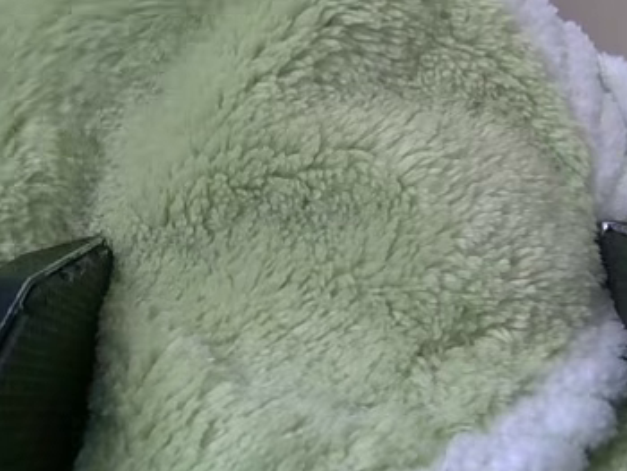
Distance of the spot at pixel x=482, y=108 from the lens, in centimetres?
Roughly 9.3 centimetres.

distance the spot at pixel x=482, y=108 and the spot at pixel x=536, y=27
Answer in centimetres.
Roughly 1.6 centimetres.

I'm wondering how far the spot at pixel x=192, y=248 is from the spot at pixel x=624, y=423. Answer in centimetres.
Roughly 5.7 centimetres.

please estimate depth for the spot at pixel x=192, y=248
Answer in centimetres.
Roughly 9.2 centimetres.

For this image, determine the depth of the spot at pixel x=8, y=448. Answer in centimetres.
Roughly 6.7 centimetres.

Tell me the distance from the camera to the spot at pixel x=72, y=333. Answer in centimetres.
Roughly 8.1 centimetres.

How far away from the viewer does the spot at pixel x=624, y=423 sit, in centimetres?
Roughly 8.5 centimetres.

